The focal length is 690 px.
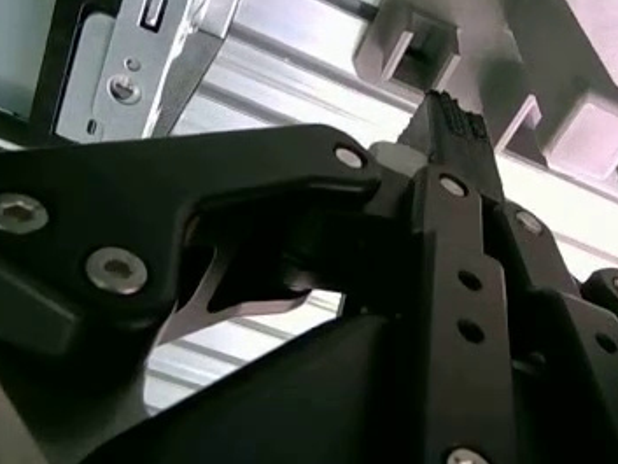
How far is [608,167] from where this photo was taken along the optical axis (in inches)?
9.11

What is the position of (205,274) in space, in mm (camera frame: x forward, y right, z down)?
(105, -15, 6)

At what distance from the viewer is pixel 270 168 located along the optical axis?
0.105m

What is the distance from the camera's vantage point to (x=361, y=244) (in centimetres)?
11.5

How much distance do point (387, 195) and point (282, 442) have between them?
0.061 metres

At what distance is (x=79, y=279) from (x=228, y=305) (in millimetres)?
44

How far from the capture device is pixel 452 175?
125 mm

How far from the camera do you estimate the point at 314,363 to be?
81 millimetres

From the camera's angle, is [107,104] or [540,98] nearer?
[107,104]

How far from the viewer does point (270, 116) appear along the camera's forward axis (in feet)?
1.312

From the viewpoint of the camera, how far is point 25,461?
7.3 cm

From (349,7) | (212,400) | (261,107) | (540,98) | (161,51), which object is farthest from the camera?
(261,107)

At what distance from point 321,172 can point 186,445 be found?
0.177 ft

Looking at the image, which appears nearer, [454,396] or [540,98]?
[454,396]

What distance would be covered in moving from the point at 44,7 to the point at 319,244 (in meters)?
0.139

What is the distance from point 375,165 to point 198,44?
0.251 metres

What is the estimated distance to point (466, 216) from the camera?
0.112 m

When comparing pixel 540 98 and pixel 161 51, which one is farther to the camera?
pixel 540 98

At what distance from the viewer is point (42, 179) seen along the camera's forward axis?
8.6 cm

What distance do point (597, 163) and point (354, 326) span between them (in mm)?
175

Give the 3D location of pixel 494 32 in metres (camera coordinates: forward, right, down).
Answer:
(0.348, 0.097, -0.104)

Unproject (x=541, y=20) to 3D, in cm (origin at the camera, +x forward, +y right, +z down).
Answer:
(30.4, 10.7, -9.8)

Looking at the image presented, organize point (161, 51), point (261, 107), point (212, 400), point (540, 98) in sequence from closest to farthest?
point (212, 400) → point (161, 51) → point (540, 98) → point (261, 107)
